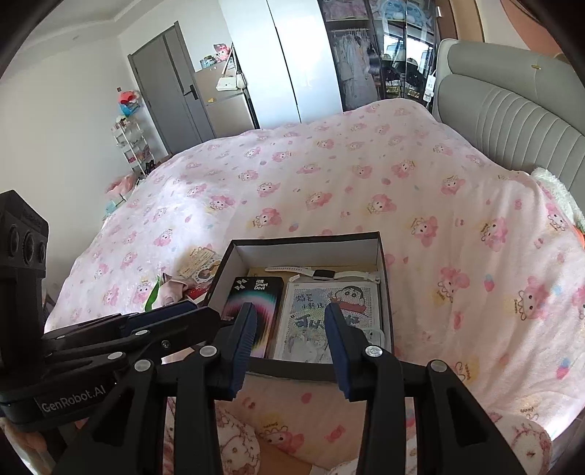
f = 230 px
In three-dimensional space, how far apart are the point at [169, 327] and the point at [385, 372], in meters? Roughly 0.103m
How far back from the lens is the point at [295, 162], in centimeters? Roughly 84.2cm
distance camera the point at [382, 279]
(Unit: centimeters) Roughly 35.7cm
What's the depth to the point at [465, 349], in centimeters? Roughly 24.3cm
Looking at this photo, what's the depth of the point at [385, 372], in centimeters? Roughly 6.2cm
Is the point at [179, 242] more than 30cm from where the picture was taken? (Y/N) Y
